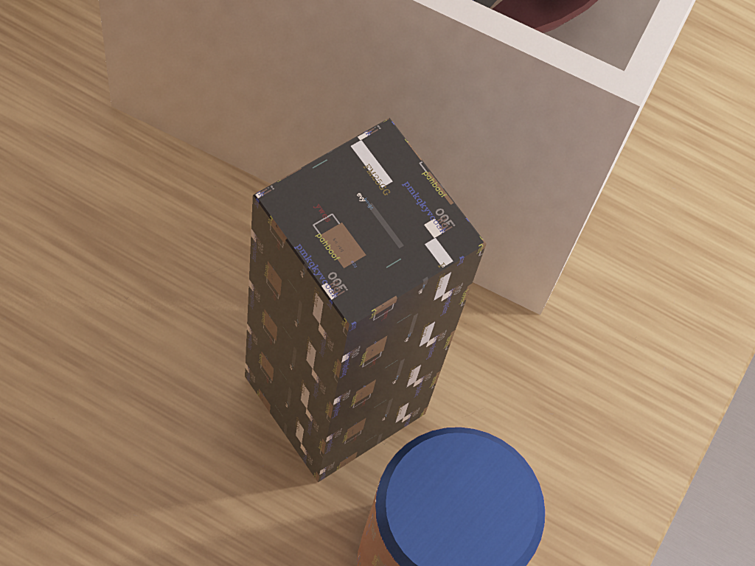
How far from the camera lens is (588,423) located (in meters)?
0.827

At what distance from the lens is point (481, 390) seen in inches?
32.63

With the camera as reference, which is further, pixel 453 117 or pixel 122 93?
pixel 122 93

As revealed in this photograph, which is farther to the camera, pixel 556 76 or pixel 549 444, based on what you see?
pixel 549 444

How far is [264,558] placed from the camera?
783 millimetres

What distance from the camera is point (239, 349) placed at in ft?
2.709

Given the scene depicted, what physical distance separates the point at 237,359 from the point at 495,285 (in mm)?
141

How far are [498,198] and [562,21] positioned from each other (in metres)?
0.137

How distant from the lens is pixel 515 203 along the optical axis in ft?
2.498

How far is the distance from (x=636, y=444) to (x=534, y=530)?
15.4 centimetres

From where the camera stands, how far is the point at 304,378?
0.714m

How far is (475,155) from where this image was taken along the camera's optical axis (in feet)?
2.430

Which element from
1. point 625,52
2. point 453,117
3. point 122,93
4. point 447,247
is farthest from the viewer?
point 625,52

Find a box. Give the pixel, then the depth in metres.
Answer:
[355,295], 0.618 metres

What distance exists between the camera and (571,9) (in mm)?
880

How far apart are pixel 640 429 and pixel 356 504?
0.504ft

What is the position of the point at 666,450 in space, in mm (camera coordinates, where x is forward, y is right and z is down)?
(825, 149, 86)

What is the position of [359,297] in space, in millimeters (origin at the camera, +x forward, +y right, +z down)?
(618, -7, 6)
